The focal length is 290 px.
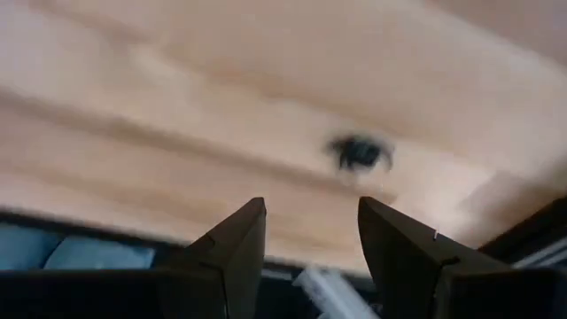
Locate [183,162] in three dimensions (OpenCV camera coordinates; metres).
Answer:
(-0.053, 0.002, 0.143)

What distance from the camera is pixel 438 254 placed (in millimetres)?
62

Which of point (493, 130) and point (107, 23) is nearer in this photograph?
point (107, 23)

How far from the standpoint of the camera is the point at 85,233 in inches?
7.48

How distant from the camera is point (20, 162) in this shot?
144mm

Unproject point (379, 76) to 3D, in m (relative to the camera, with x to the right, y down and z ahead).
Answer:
(0.035, -0.032, 0.110)

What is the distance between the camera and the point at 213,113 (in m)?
0.123

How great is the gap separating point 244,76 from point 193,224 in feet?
0.362

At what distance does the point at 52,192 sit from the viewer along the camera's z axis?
16.1cm

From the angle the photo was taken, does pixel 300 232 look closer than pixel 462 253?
No

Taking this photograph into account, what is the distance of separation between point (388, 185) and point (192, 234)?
127 millimetres

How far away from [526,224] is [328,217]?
0.398 feet

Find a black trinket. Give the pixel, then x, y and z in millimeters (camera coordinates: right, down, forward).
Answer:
(359,152), at (33, -3, 134)

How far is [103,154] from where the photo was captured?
0.458 feet

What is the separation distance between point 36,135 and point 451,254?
6.73 inches

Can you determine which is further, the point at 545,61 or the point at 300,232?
the point at 300,232

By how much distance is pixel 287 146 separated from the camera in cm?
13.5

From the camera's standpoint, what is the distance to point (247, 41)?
3.99 inches
